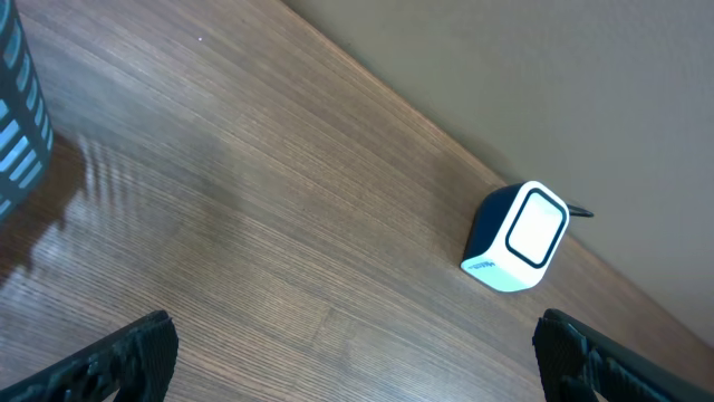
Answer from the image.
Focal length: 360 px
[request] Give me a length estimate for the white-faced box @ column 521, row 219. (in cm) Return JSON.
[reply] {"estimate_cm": 14.2}
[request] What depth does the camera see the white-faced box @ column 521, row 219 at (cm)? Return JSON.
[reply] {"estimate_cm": 42.6}
